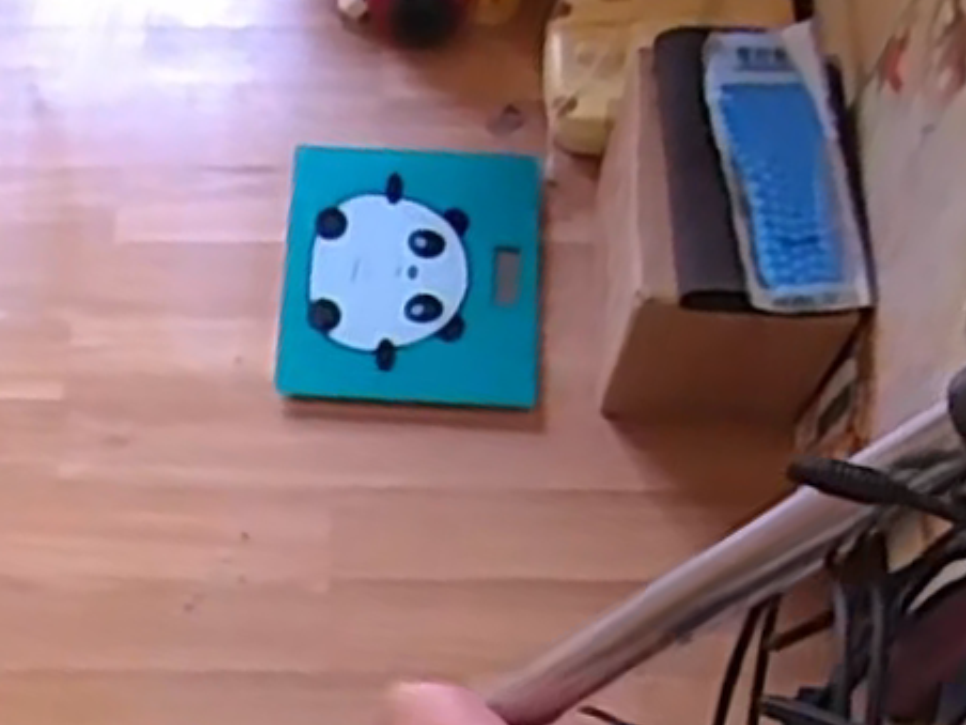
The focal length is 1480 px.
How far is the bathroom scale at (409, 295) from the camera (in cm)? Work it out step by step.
Endpoints: (281, 283), (541, 283)
True span: about 25.5 cm
Span in the image = 541 - 281 = 260 px
Depth = focal length * true span / span in the image = 1480 * 25.5 / 260 = 145.2 cm
